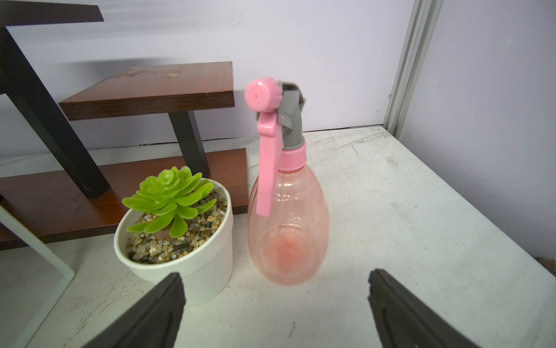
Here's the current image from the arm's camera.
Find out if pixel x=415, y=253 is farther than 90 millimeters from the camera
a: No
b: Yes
b
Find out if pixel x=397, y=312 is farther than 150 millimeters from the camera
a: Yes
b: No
b
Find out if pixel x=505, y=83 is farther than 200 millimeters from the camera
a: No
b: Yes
b
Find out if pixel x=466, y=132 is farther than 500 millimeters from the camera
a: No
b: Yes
a
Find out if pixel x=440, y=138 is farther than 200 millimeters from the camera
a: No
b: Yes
b
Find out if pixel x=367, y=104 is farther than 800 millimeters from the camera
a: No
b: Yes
a
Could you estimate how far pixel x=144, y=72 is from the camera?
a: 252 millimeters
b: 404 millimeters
a
